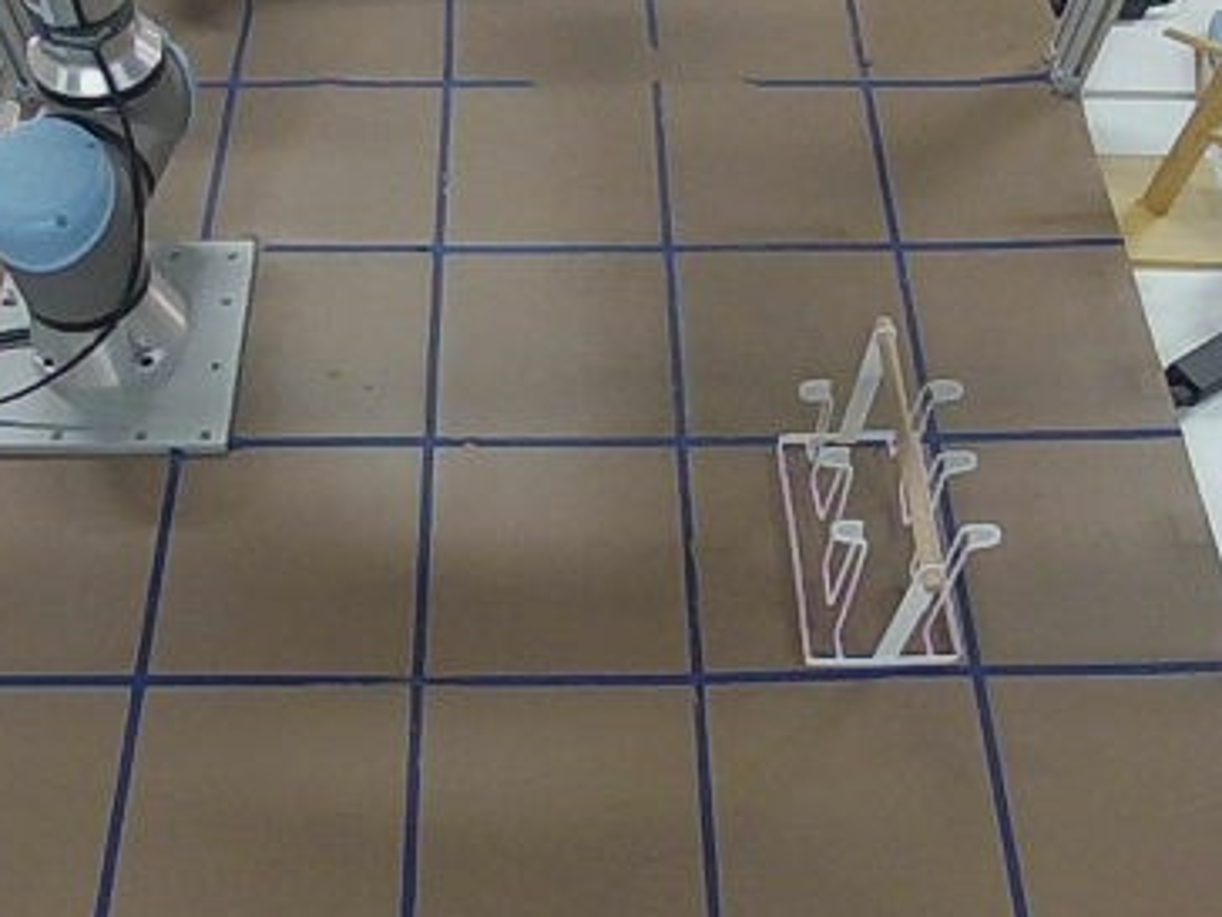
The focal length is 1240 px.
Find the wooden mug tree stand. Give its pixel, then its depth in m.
(1176, 206), 1.400 m
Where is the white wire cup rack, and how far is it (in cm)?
(877, 552), 111.1 cm
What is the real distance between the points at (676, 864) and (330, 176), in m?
0.811
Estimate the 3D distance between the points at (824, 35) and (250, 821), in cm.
108.0
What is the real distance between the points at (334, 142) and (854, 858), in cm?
91.8
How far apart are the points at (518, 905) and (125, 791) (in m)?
0.336
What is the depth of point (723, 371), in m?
1.219
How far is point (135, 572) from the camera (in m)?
1.114
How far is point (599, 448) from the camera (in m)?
1.179
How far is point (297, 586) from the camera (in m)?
1.105
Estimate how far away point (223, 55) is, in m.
1.443
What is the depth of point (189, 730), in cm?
104.2
